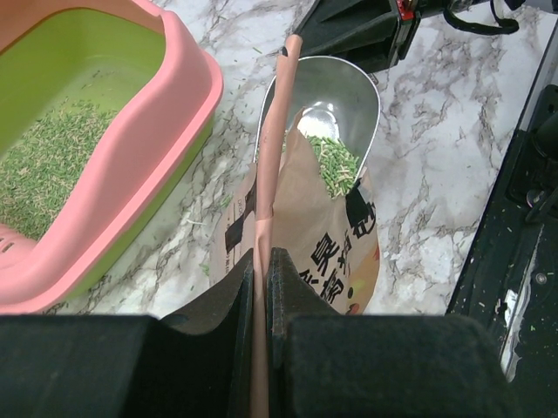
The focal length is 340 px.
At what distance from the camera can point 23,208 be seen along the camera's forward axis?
41.6 cm

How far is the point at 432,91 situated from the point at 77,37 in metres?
0.501

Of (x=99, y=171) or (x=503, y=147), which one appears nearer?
(x=99, y=171)

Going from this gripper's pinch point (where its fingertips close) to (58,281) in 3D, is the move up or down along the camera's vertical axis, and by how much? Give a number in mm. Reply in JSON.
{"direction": "down", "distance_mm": 43}

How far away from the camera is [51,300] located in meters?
0.301

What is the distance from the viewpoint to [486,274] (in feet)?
1.271

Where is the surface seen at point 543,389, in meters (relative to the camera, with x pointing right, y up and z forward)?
(0.263, -0.177, 0.341)

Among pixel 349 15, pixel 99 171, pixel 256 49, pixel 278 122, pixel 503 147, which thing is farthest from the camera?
pixel 256 49

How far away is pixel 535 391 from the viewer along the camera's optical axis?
0.340 meters

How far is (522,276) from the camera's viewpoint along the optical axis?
385 mm

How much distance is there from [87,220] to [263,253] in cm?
24.0

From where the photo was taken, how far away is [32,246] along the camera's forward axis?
317 millimetres

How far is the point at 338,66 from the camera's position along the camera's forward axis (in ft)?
0.792

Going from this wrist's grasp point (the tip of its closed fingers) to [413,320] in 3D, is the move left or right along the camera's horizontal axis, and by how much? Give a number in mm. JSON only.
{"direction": "right", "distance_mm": 20}

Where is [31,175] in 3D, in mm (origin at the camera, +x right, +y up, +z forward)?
(-319, 49, 431)

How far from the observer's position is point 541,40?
1.692 feet

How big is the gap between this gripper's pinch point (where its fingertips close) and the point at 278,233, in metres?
0.024

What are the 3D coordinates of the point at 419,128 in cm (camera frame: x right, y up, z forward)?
(18.6, 11.6, 46.1)

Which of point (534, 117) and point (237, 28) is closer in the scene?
point (534, 117)

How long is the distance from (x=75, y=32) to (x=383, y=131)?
0.439 meters

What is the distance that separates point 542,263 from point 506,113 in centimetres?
21.2

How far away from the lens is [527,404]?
33.6cm

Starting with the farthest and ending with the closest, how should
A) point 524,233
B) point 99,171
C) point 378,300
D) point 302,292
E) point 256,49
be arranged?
point 256,49
point 524,233
point 378,300
point 99,171
point 302,292

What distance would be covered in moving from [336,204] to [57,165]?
15.62 inches

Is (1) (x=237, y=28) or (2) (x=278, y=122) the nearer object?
(2) (x=278, y=122)

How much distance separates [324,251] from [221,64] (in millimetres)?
404

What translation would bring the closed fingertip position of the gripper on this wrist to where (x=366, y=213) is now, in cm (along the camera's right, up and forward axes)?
(6.7, 1.8, 9.3)
